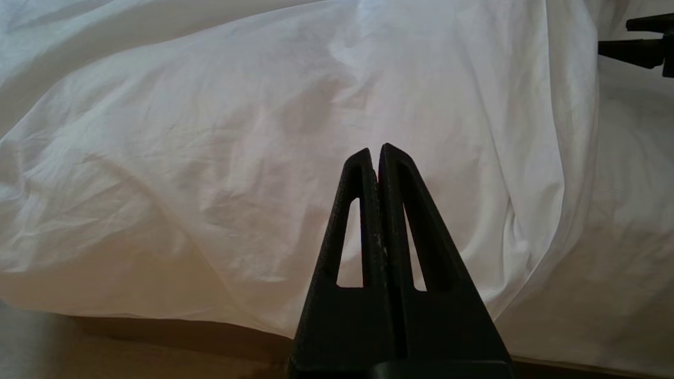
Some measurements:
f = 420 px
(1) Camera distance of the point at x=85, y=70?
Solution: around 40.9 centimeters
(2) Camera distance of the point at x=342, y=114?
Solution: around 38.5 centimeters
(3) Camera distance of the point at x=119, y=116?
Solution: around 37.8 centimeters
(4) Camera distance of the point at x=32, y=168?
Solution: around 37.3 centimeters
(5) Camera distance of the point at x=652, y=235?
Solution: around 39.3 centimeters
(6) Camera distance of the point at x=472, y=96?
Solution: around 35.8 centimeters
